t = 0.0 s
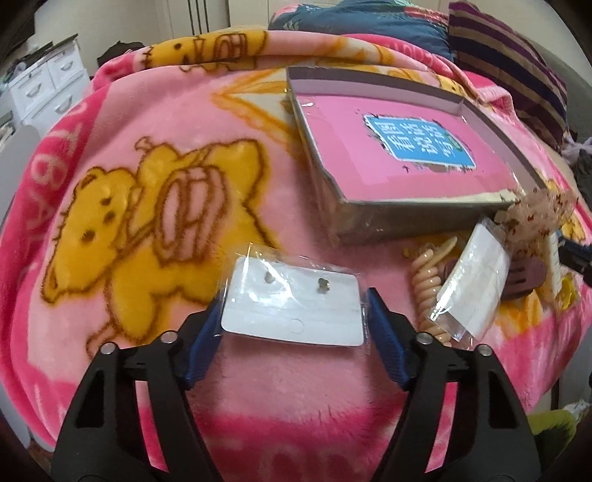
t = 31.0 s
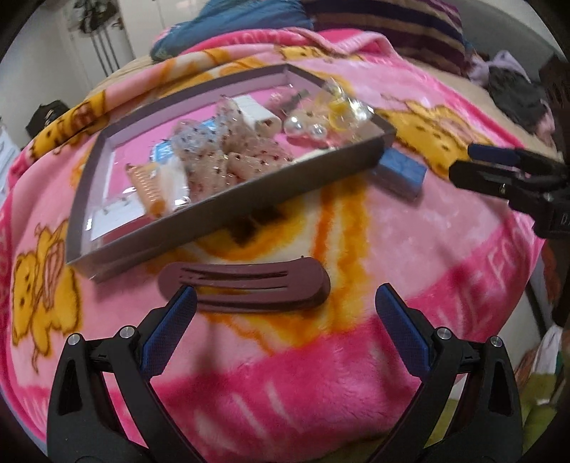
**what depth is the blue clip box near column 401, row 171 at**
That's 15.5 centimeters.

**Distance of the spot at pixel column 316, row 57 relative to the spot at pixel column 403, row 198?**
My estimate is 40.1 centimeters.

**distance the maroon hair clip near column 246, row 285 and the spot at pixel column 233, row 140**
My estimate is 11.8 centimeters.

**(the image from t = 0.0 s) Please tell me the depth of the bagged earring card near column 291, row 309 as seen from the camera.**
Around 9.8 centimeters.

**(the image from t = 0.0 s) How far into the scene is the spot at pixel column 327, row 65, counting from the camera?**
Roughly 33.9 centimeters.

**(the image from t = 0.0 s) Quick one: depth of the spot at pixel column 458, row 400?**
It's about 5.0 centimeters away.

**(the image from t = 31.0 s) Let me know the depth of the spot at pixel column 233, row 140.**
17.2 centimeters, roughly.

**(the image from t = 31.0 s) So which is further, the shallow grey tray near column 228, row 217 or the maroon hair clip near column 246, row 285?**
The shallow grey tray is further away.

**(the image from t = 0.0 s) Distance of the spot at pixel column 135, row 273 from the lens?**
It's 11.7 centimeters away.

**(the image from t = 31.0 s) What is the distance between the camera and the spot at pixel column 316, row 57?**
37.2 centimeters or so.

